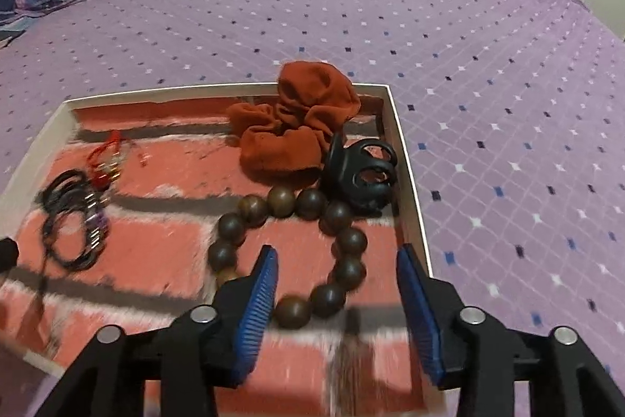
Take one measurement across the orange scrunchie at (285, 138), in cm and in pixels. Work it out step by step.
Real size ~ 9.9 cm
Edge pixels: (241, 162), (348, 79)
Apparent size = sqrt((348 - 241)**2 + (162 - 79)**2) = 135 px
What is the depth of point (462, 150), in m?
0.261
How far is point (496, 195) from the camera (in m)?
0.230
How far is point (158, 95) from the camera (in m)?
0.264
